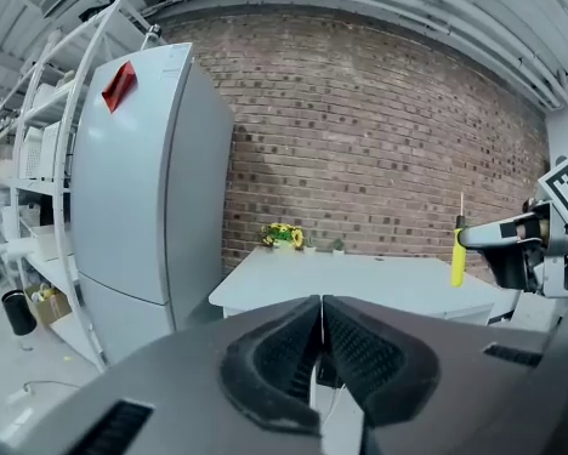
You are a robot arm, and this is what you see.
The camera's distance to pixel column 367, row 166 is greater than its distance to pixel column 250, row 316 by 34.3 inches.
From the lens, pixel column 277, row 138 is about 38.7 inches away.
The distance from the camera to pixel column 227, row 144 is 36.4 inches.
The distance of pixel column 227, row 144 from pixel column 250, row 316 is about 39.6 inches.
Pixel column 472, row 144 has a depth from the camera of 32.9 inches.
